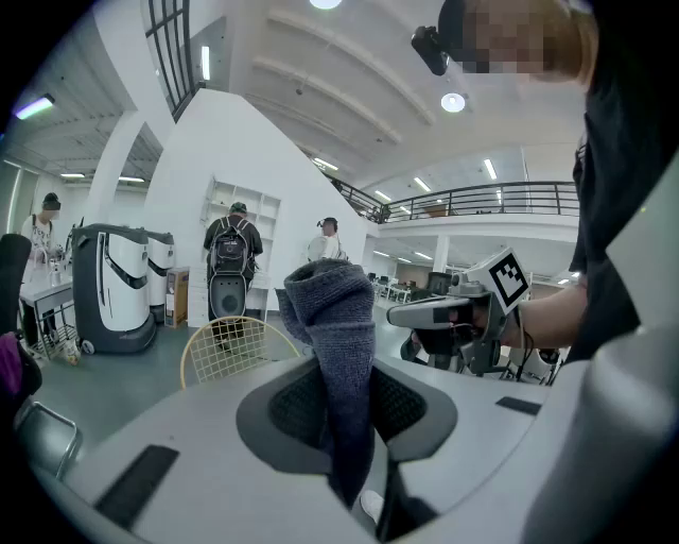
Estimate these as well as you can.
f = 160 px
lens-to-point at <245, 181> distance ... 2.02 m.
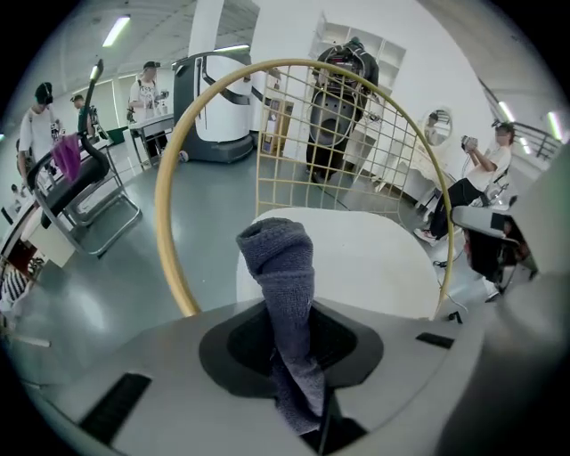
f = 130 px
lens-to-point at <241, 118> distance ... 1.06 m.
